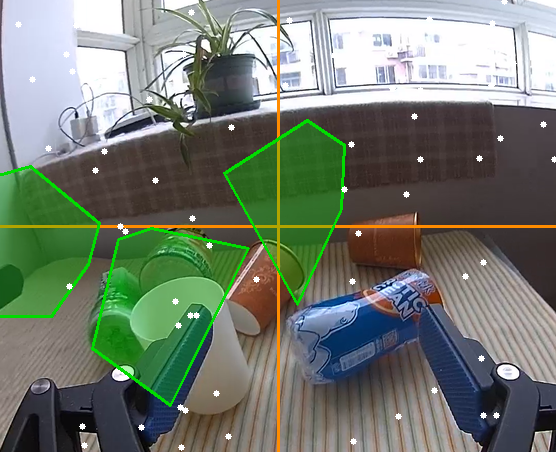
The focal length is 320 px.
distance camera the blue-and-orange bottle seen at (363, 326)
Somewhere near 8.8 inches.
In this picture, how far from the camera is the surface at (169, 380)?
I'd say 3.0 inches.
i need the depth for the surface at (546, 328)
The depth is 8.5 inches.
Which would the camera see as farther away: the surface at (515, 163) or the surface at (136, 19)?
The surface at (136, 19) is more distant.
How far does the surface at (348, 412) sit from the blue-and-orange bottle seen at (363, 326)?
My estimate is 2.8 inches.
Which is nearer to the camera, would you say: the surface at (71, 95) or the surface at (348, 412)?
Should be the surface at (348, 412).
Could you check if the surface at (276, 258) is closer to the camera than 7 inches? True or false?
False.
